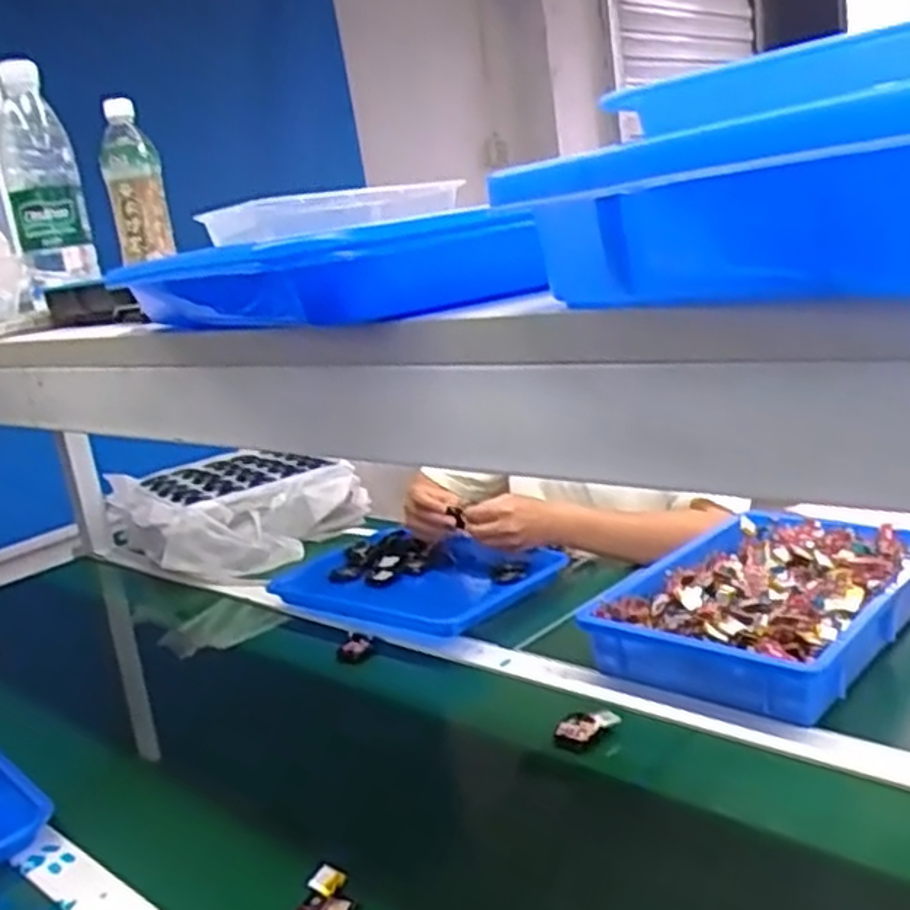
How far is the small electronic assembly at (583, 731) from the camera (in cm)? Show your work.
Endpoints: (559, 747), (609, 709)
Actual size ≈ 5.5 cm
Size in pixels = sqrt((609 - 559)^2 + (747 - 709)^2) = 63 px
Focal length ≈ 920 px
Depth = focal length * actual size / size in pixels = 920 * 5.5 / 63 = 80.3 cm
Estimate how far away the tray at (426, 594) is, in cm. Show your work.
Endpoints: (268, 591), (569, 558)
Actual size ≈ 39.2 cm
Size in pixels = sqrt((569 - 268)^2 + (591 - 558)^2) = 303 px
Depth = focal length * actual size / size in pixels = 920 * 39.2 / 303 = 119.0 cm
